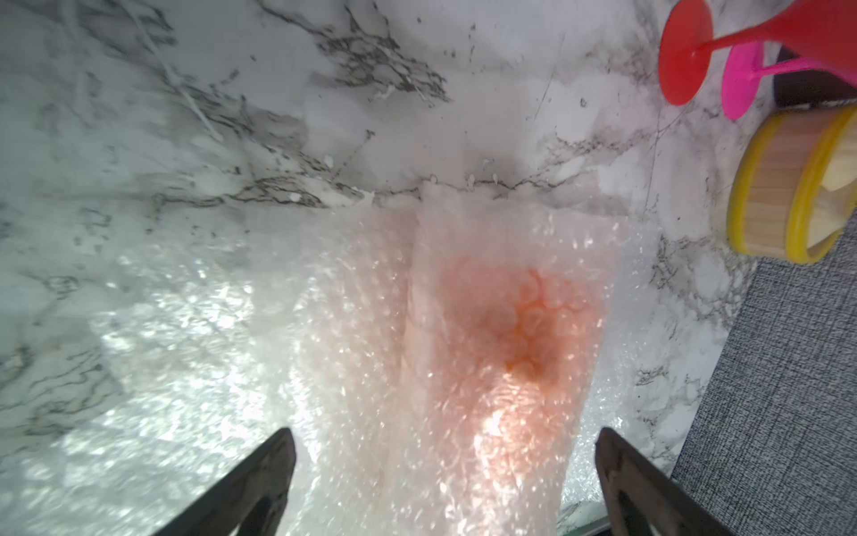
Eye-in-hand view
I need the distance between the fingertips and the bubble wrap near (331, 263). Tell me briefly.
4.0 in.

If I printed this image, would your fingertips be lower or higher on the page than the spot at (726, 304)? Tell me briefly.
In the image, the fingertips appear lower than the spot at (726, 304).

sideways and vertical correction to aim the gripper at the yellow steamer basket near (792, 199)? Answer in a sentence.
You'd go 14.5 in right and 0.5 in up.

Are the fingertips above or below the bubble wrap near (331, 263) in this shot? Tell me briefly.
In the shot, the fingertips are below the bubble wrap near (331, 263).

